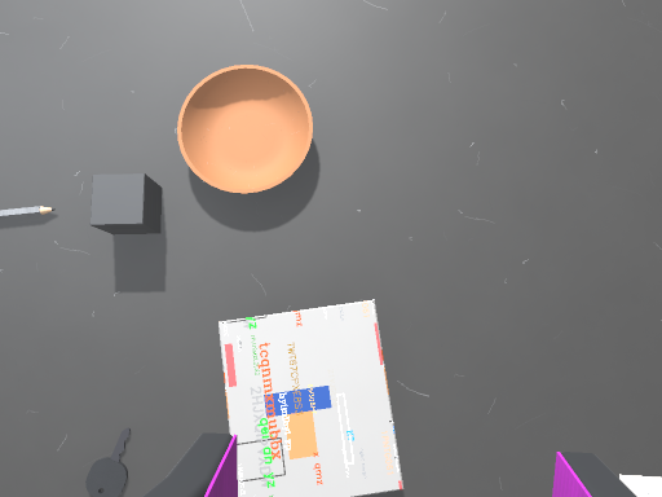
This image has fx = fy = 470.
The z-distance from the camera to the bowl seen at (x=245, y=128) is 37.7cm.
From the lens, the cube seen at (x=126, y=203) is about 33.3cm away.
In camera coordinates, the key seen at (x=109, y=471) has a depth of 33.7cm.
The box seen at (x=310, y=403) is at a depth of 25.3cm.
